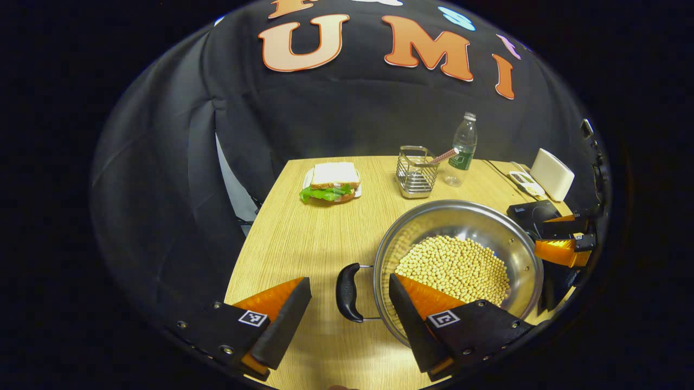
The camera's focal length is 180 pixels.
Using depth, how far is the point at x=310, y=108 from the point at x=429, y=181? Answer in cm. Just the number. 44.9
is the point at x=469, y=187 nearer to camera compared to the point at x=281, y=125
(yes/no) yes
Which is the more faraway one, the point at x=310, y=108 or the point at x=397, y=187? point at x=310, y=108
Depth estimate for the point at x=298, y=236, please. Answer in cm. Just the number. 29.6
How far back from the lens is the point at x=429, y=181? Answer in cm. Just the number. 35.6
Can you tell how far the point at x=327, y=151 is from the camera? Answer in cm. Just the number. 60.7
